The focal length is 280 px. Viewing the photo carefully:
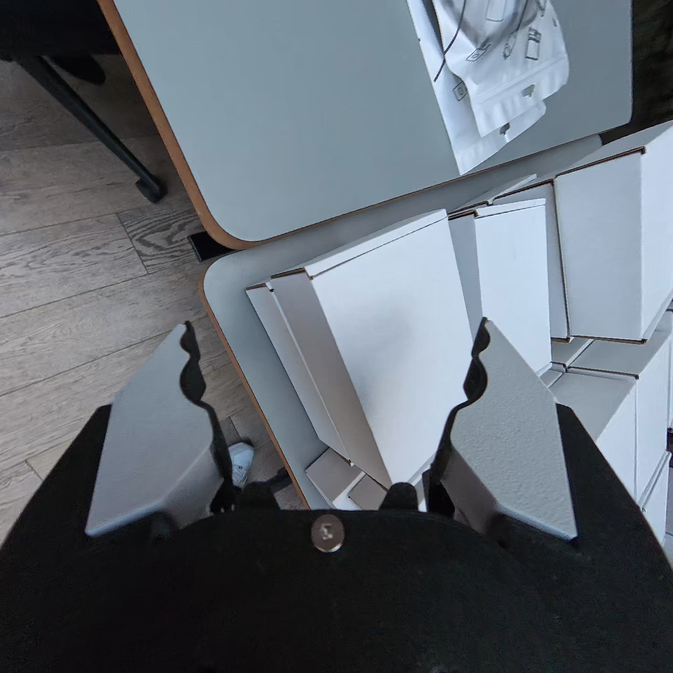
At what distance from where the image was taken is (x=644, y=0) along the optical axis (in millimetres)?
2367

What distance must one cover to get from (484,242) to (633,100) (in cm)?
410.2

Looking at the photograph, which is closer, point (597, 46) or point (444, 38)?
point (444, 38)

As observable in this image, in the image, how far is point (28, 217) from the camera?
65.5 cm

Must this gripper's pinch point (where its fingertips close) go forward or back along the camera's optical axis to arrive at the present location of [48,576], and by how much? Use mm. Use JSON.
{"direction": "back", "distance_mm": 104}

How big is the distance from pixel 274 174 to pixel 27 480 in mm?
1006

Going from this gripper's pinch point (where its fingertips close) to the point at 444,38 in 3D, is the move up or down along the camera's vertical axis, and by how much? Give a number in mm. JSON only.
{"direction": "up", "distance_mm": 232}

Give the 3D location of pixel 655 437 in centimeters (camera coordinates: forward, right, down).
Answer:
(30.6, 34.6, 10.9)

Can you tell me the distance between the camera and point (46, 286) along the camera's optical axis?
68.3 cm

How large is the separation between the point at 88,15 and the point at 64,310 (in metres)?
0.637

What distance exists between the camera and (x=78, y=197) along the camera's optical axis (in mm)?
697

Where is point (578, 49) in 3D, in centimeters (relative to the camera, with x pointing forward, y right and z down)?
(37.7, 32.3, -38.3)

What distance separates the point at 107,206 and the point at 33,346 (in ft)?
1.274

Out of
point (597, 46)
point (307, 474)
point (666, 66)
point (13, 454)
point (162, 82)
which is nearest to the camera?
point (162, 82)

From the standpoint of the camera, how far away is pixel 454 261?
18.4 cm

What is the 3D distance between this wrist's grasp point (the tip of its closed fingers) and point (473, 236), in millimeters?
122

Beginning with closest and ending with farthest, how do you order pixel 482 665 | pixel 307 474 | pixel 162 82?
pixel 482 665 → pixel 162 82 → pixel 307 474

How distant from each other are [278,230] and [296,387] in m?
0.128

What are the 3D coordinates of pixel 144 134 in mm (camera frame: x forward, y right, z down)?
(750, -509, -536)

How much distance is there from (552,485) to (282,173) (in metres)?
0.207

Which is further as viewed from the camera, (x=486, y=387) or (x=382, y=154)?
(x=382, y=154)

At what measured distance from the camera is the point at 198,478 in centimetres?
6.5

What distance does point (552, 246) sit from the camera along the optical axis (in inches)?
10.29

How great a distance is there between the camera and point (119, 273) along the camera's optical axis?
0.754 meters

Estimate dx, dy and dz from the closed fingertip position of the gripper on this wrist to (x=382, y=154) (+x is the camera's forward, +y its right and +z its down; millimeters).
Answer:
(77, 38, -134)

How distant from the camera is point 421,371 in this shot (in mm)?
180

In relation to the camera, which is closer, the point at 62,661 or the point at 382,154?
the point at 62,661
